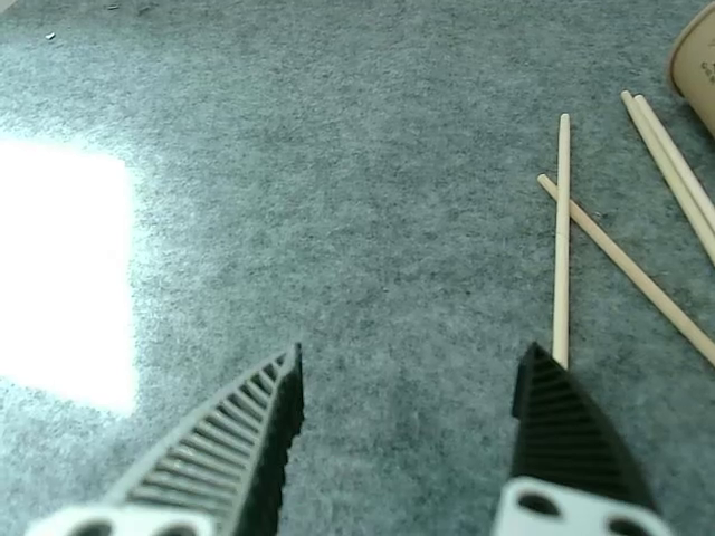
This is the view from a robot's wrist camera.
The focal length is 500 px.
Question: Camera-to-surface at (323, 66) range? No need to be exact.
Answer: I'd estimate 12 inches.

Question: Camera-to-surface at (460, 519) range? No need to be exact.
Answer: I'd estimate 6 inches.

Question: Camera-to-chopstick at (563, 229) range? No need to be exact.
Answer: I'd estimate 9 inches.

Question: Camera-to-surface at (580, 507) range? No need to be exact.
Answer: I'd estimate 3 inches.

